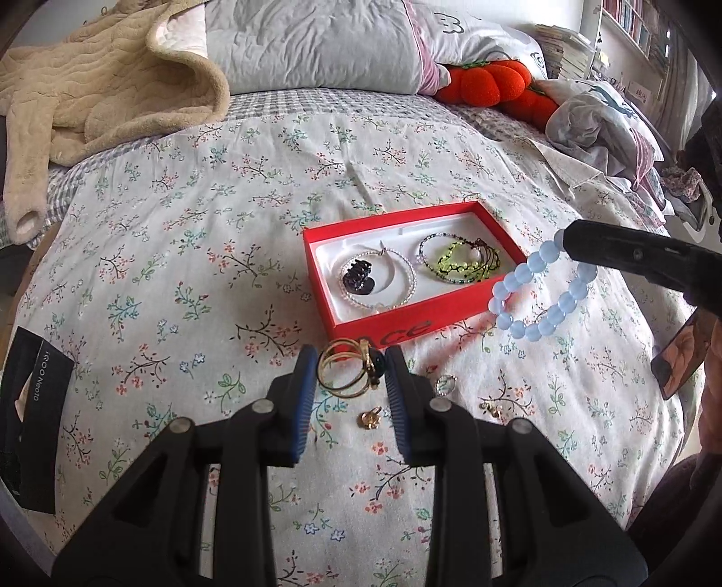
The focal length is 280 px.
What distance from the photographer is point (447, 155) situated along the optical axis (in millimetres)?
431

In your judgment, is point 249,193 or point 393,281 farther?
point 249,193

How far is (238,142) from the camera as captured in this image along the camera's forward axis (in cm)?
38.1

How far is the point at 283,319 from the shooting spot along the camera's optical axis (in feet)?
0.745

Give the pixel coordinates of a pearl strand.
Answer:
(379,282)

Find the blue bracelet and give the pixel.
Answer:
[539, 289]

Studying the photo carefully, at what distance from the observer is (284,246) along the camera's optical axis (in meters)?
0.270

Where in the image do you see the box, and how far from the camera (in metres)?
(384, 323), 0.182 metres

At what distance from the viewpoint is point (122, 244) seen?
9.88 inches

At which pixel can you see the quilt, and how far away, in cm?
[181, 253], 25.8 cm

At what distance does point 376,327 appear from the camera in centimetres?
18.2

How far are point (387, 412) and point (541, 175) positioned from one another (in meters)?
0.552

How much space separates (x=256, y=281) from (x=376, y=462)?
0.596 feet

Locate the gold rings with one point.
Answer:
[350, 373]

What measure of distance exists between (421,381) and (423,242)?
0.549 ft

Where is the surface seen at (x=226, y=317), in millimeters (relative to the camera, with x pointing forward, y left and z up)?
(219, 104, -28)

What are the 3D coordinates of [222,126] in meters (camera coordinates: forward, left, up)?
(0.373, 0.209, 0.262)

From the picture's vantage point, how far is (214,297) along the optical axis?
23.1cm

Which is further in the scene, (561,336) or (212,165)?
(212,165)

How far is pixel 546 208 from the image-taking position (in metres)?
0.364

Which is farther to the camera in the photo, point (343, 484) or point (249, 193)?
point (249, 193)

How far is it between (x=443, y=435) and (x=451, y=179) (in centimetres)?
42.6
